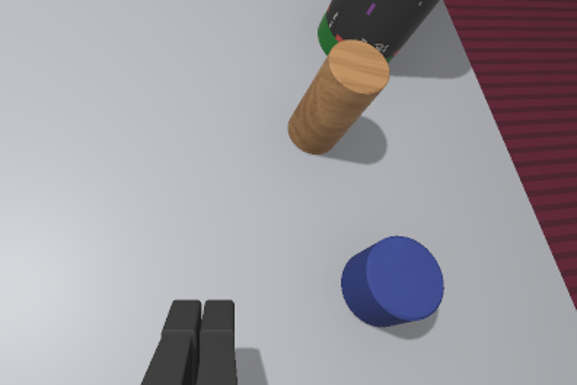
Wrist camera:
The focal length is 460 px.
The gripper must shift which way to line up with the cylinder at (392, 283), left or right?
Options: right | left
right
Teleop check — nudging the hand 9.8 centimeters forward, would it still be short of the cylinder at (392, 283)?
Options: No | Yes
No
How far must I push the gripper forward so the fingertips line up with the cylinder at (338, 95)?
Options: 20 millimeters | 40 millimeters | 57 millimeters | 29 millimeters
57 millimeters
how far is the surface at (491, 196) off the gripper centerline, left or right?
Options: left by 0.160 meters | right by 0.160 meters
right by 0.160 meters
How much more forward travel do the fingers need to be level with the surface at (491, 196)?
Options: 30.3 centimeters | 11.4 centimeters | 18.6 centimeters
11.4 centimeters
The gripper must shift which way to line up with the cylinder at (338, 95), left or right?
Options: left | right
right
